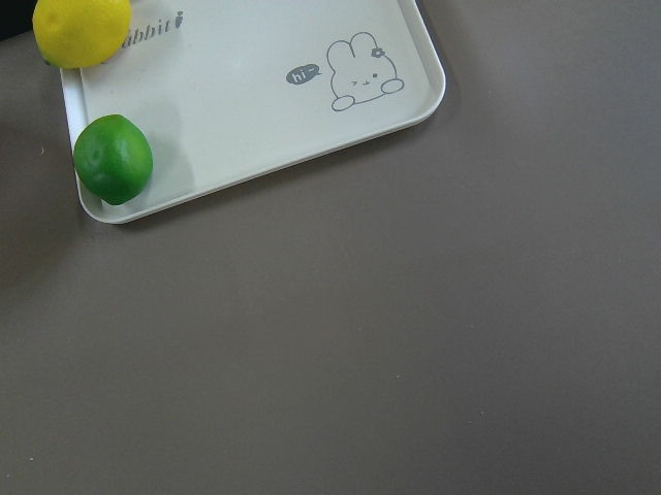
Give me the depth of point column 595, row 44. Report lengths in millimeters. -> 368 millimeters
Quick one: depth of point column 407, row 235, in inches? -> 14.1 inches
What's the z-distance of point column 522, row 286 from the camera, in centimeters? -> 33.7 centimeters
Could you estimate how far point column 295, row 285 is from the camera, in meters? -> 0.362 meters
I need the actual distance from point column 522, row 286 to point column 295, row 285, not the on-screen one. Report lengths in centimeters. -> 16.2 centimeters
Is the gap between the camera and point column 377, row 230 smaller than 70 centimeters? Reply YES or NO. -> YES
